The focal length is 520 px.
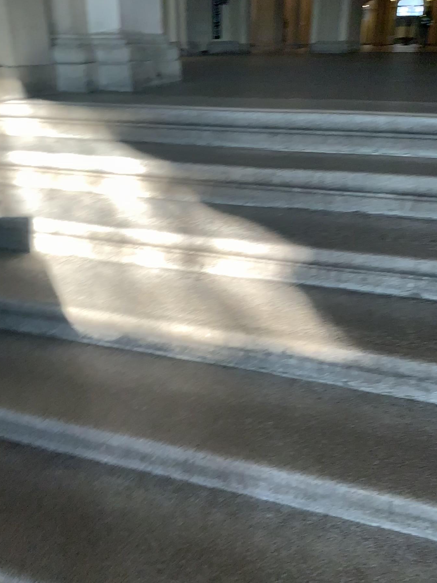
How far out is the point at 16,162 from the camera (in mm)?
2139

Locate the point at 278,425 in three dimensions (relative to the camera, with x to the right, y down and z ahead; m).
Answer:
(0.14, 0.32, 1.23)

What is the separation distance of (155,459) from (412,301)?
2.74 ft

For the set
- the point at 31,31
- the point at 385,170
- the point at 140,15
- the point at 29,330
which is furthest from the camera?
the point at 140,15

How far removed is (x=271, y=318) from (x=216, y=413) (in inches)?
12.1

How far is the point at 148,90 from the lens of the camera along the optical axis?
282 cm

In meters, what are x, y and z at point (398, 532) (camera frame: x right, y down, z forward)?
(0.39, 0.53, 1.13)

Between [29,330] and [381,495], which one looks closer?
[381,495]

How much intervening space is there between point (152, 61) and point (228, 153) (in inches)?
48.4

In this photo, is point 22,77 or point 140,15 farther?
point 140,15

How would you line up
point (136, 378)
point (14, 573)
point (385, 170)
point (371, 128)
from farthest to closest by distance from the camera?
point (371, 128) > point (385, 170) > point (136, 378) > point (14, 573)

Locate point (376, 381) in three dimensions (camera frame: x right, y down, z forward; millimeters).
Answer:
(412, 235, 1352)

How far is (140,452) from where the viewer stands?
126cm

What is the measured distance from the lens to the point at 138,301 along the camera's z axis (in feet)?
5.00

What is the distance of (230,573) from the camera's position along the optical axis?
1.06 meters

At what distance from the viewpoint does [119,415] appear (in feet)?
4.18

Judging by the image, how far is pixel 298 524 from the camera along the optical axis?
115 cm

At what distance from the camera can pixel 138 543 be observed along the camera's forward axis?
111cm

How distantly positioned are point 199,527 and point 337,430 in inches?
15.0

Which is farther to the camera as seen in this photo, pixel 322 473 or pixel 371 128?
pixel 371 128

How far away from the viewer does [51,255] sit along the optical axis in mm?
1801

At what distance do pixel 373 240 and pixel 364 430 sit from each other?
0.58 meters

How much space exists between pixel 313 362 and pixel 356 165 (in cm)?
80
